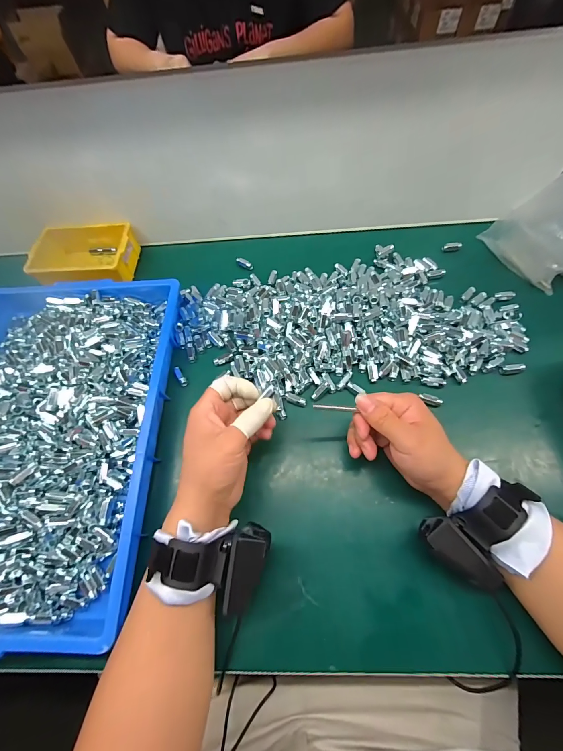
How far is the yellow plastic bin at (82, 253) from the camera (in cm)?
50.6
